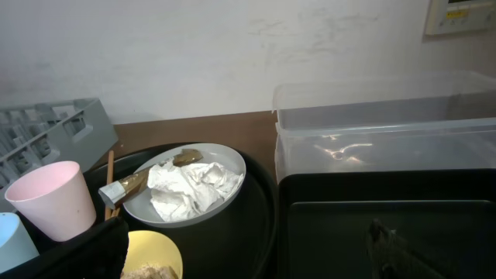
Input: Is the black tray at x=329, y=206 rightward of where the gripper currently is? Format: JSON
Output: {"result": true}
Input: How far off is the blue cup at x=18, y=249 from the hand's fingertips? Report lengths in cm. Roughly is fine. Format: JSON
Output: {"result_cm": 27}
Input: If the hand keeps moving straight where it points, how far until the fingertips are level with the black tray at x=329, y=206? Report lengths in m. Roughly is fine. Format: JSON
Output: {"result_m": 0.18}
